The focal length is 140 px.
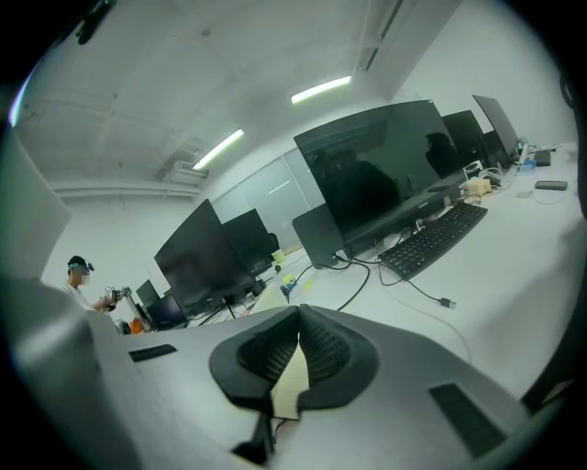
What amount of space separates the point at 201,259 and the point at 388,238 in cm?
77.2

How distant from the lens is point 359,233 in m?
0.41

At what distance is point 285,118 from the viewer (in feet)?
9.10

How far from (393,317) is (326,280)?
288 mm

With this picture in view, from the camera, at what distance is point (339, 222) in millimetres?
409

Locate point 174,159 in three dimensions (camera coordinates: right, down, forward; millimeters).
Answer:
(-2865, -1836, 2419)

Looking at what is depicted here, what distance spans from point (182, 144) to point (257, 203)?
220.3 cm

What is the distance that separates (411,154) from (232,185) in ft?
11.84

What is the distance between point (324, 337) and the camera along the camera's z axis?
0.07m

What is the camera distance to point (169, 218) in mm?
2534

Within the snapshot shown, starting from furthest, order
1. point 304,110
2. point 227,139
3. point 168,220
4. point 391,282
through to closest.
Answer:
point 304,110 → point 168,220 → point 227,139 → point 391,282

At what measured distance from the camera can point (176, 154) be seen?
92.64 inches

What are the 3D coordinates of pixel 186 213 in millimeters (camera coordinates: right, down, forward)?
(-2843, -612, 3060)

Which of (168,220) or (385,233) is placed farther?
(168,220)

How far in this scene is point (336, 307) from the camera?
34.2 centimetres

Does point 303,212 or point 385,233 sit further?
point 303,212

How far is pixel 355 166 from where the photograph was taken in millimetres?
373
